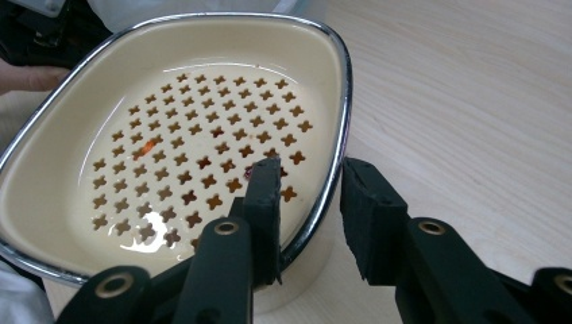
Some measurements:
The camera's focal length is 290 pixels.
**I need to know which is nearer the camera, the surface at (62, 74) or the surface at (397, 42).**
The surface at (62, 74) is closer.

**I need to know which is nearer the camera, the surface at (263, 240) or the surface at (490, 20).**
The surface at (263, 240) is closer.

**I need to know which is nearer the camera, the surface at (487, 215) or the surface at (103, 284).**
The surface at (103, 284) is closer.

